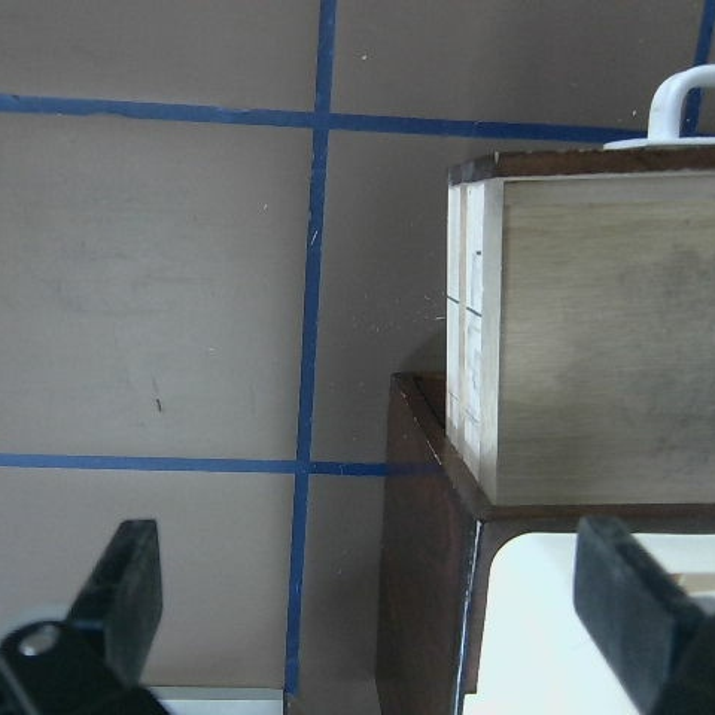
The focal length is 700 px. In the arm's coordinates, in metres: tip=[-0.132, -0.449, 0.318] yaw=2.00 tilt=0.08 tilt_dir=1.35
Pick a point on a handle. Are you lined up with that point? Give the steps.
Handle: pixel (665, 127)
Going straight down, the gripper lands at: (312, 294)
Offset right in the picture ≈ 0.144 m
Offset up in the picture ≈ 0.094 m
Picture right, in the arm's axes = (cos(yaw), sin(yaw)) = (cos(2.00), sin(2.00)) = (-0.416, 0.909)
Picture up, in the arm's axes = (-sin(yaw), cos(yaw)) = (-0.909, -0.416)
Move = offset right × picture right + offset up × picture up = 0.144 × (-0.416, 0.909) + 0.094 × (-0.909, -0.416) = (-0.145, 0.092) m
New position = tip + move = (-0.132, -0.449) + (-0.145, 0.092) = (-0.277, -0.357) m
Length of the move = √((-0.145)² + 0.092²) = 0.172 m
Lined up (within 0.02 m)? 0.172 ≥ 0.02, so no
